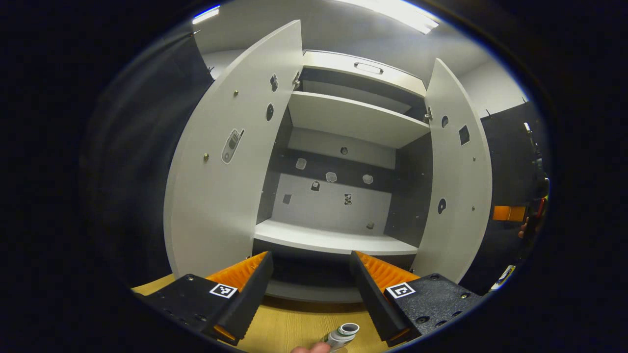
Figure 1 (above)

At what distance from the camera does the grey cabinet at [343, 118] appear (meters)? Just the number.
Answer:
0.500
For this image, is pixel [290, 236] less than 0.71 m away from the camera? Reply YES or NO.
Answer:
YES
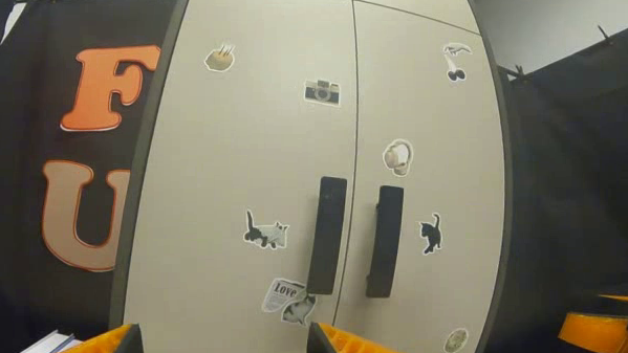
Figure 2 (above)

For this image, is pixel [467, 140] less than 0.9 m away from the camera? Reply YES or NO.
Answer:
YES
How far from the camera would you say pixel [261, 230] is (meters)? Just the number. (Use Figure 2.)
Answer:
0.374
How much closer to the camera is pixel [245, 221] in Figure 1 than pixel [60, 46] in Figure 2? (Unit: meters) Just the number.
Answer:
0.471
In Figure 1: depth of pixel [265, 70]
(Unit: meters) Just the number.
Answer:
0.199
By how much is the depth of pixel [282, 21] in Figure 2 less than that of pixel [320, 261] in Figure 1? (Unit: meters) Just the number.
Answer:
0.094
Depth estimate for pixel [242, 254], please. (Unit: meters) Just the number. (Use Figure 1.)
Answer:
0.259
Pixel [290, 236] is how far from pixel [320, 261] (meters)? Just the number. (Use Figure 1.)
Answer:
0.276
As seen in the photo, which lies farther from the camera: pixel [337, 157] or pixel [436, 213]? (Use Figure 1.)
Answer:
pixel [337, 157]
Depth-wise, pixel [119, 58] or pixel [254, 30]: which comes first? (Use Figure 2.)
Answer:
pixel [254, 30]
